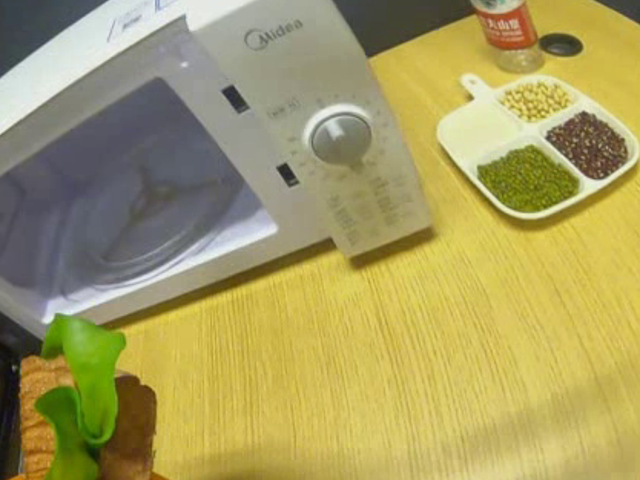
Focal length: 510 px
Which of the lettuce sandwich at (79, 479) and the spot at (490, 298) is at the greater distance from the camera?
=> spot at (490, 298)
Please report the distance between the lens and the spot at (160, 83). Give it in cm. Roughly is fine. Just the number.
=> 28
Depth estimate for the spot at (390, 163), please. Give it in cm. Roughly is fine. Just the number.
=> 33
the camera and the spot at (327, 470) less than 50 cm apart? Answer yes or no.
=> Yes
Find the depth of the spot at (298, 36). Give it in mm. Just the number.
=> 253
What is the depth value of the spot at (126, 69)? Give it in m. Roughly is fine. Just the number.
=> 0.27
